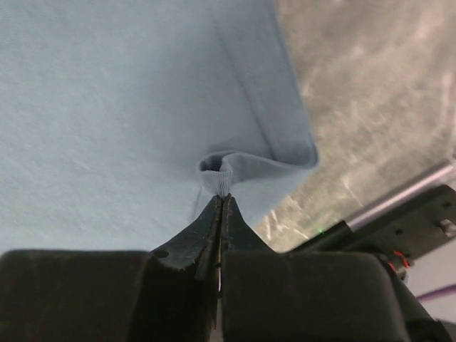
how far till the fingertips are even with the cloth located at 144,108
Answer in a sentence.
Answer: The approach-axis offset between the TCP and the cloth located at 144,108 is 3 centimetres.
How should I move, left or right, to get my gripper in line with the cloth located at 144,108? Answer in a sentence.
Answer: To grasp the cloth located at 144,108, the jaws have to slide left.
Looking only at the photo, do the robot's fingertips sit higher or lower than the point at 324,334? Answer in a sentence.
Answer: In the photo, the robot's fingertips appear higher than the point at 324,334.
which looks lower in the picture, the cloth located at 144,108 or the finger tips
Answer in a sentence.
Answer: In the picture, the finger tips appear lower than the cloth located at 144,108.
